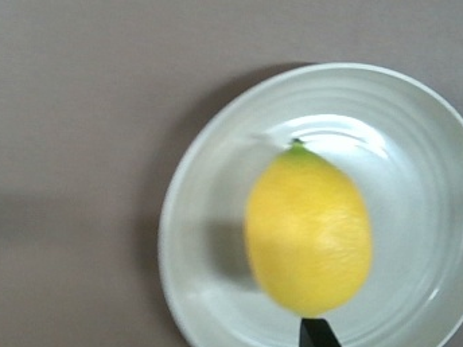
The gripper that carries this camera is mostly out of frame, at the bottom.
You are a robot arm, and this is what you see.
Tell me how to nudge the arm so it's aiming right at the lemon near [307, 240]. right: 7.0 centimetres, then up: 1.1 centimetres
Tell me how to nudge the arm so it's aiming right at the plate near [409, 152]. right: 14.2 centimetres, then up: 4.6 centimetres
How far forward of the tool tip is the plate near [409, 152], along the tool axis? 13.8 centimetres
